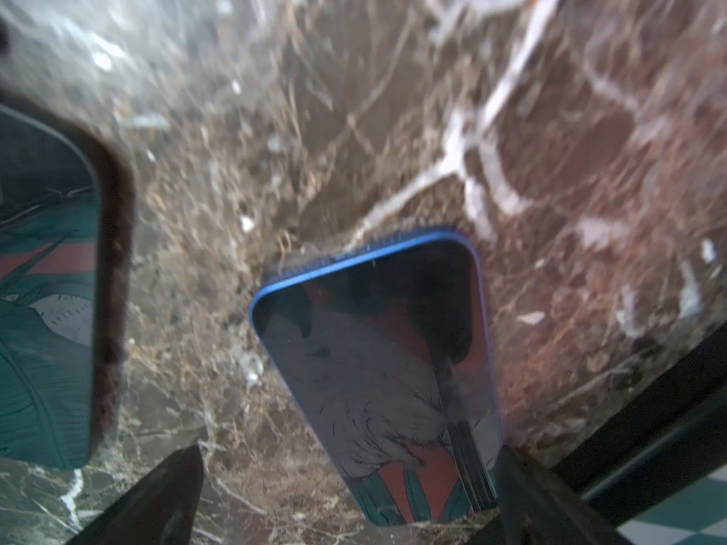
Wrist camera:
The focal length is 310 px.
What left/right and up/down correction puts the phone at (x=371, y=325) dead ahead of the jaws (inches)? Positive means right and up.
[0.3, 1.2]
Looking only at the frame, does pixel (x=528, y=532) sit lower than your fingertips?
yes
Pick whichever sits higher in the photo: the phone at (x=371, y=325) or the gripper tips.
the phone at (x=371, y=325)
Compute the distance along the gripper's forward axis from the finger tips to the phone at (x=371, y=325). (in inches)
0.9
